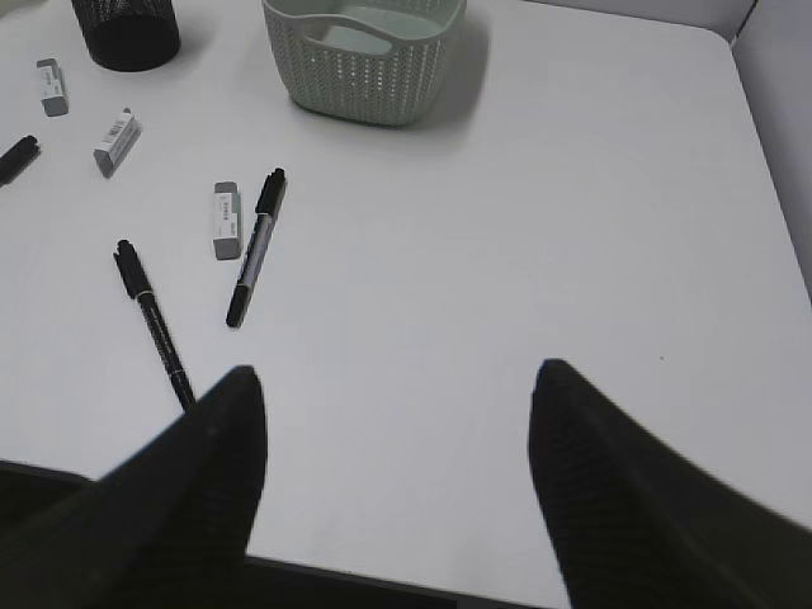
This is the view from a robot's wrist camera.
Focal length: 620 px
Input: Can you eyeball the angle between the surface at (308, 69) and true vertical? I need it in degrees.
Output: 8 degrees
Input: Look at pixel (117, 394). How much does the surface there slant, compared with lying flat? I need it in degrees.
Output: 0 degrees
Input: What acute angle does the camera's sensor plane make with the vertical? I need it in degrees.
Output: 54 degrees
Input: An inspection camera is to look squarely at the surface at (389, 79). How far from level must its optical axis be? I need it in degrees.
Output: 9 degrees
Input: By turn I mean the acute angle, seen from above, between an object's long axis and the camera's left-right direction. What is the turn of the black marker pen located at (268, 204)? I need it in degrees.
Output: 86 degrees
